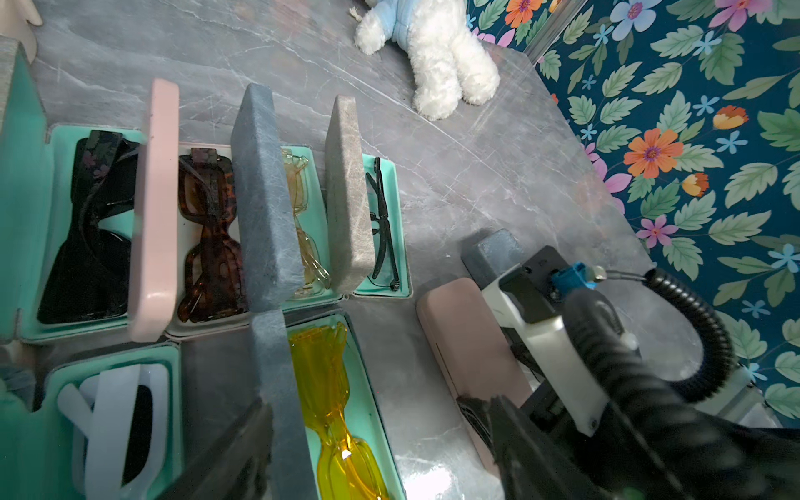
Question: Which side of the fingers is the pink case near (154, 251) on, and how far over? In cm, please. Don't use digits.
Answer: left: thirteen centimetres

Question: How much further along its pointing direction must the tool tip go to reach the level of the pink case near (154, 251)? In cm, please. Don't use digits.
Answer: seven centimetres

Question: Looking through the wrist camera, do I go up or down to face the pink case near (154, 251) head-on?
Answer: up

